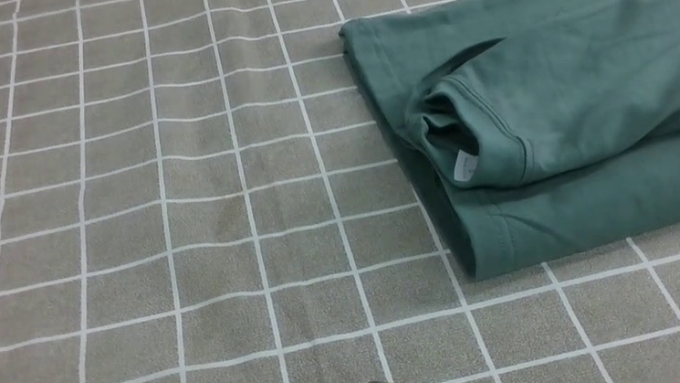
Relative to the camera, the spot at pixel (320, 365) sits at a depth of 387 mm.
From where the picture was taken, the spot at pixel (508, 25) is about 562 mm away.
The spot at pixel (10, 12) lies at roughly 648 mm from the camera.
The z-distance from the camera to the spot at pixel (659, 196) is 423 mm.
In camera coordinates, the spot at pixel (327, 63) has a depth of 565 mm.
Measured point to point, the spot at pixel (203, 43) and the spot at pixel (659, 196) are 329 mm apart.
